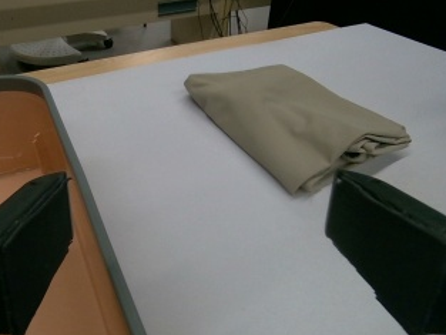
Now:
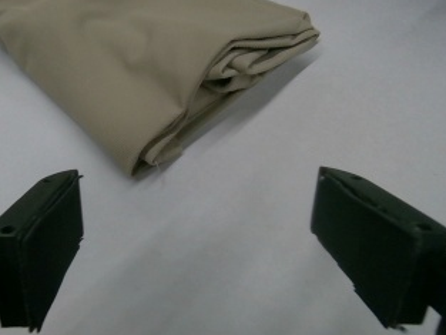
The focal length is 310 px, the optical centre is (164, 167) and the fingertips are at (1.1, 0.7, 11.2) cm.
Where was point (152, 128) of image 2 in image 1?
[311, 170]
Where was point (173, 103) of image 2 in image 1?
[324, 159]
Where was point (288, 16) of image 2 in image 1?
[394, 126]
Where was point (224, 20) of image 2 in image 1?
[355, 121]
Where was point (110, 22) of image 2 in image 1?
[280, 106]
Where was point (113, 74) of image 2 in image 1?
[284, 136]
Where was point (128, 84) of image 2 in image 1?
[294, 144]
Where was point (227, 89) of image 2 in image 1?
[354, 159]
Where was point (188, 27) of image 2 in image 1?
[337, 121]
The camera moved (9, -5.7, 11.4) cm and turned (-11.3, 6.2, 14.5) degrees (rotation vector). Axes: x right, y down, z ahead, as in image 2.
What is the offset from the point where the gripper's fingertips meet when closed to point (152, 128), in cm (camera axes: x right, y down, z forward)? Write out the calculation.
Same point in image 1: (311, 170)
Lens distortion: small
Without the rotation = (311, 170) rotated by (11.3, -6.2, -14.5) degrees = (264, 77)
Disparity in x = 264 − 152 = 112 px
Pixels from centre = 264 − 164 = 100 px
Depth = (focal length × move right − pixels from centre × move ahead) / disparity = (310 × 9 − 100 × 11.4) / 112 = (2790 − 1140) / 112 = 1650 / 112 = 14.7 cm
Right of the camera = (x − centre x) × depth / focal length = (152 − 164) × 14.7 / 310 = -0.6 cm
Down from the camera = (y − centre y) × depth / focal length = (128 − 167) × 14.7 / 310 = -1.8 cm
Offset = (right, down, depth) − fingertips = (-0.6, -1.8, 14.7) − (1.1, 0.7, 11.2) = (-1.7, -2.5, 3.5) cm
Would the fingertips close on that exact spot? no
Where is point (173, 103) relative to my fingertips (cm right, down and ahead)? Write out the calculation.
Same point in image 1: (324, 159)
Lens distortion: small
Without the rotation = (324, 159) rotated by (11.3, -6.2, -14.5) degrees = (274, 63)
Disparity in x = 274 − 173 = 101 px
Pixels from centre = 274 − 164 = 110 px
Depth = (focal length × move right − pixels from centre × move ahead) / disparity = (310 × 9 − 110 × 11.4) / 101 = (2790 − 1254) / 101 = 1536 / 101 = 15.2 cm
Right of the camera = (x − centre x) × depth / focal length = (173 − 164) × 15.2 / 310 = 0.4 cm
Down from the camera = (y − centre y) × depth / focal length = (103 − 167) × 15.2 / 310 = -3.1 cm
Offset = (right, down, depth) − fingertips = (0.4, -3.1, 15.2) − (1.1, 0.7, 11.2) = (-0.7, -3.8, 4.0) cm
Would the fingertips close on that exact spot? no
